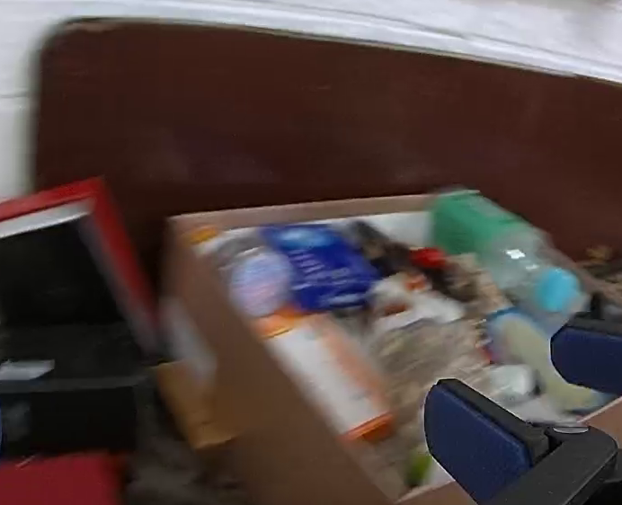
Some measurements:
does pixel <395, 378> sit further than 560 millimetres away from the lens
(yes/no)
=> No.
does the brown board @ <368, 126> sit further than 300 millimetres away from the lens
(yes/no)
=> Yes.
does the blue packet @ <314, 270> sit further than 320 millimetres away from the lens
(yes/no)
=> Yes.
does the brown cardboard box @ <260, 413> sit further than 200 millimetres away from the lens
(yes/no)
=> Yes.
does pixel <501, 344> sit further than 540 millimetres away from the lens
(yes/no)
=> No.
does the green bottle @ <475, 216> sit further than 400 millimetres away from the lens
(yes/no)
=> Yes.
